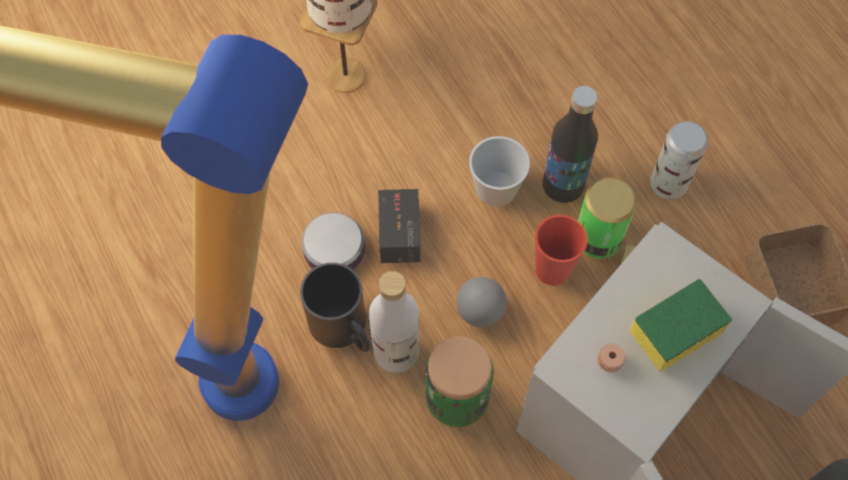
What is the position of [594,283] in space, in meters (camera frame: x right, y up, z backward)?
(0.232, -0.059, -1.528)

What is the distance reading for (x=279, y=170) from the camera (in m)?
1.601

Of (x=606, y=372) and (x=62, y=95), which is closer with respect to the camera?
(x=62, y=95)

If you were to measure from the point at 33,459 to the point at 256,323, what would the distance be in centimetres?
36.9

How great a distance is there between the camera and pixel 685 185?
154.5 cm

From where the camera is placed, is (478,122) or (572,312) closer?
(572,312)

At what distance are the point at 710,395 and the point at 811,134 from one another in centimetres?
43.5

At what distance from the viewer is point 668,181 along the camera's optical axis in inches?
60.39

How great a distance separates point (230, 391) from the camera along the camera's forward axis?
55.00 inches

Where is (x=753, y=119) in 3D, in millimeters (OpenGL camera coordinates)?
(480, 176, -1638)

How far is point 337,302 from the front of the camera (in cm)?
151.1

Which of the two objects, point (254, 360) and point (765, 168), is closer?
point (254, 360)

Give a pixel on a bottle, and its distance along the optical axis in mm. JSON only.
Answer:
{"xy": [394, 325], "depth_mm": 1334}

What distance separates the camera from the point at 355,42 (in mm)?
1502

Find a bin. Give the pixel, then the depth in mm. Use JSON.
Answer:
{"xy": [802, 271], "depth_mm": 1532}

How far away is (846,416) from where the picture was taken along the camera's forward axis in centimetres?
144.9

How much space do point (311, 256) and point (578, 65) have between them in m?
0.504

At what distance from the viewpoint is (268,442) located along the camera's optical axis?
1.434 m

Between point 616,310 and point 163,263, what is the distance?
639 millimetres
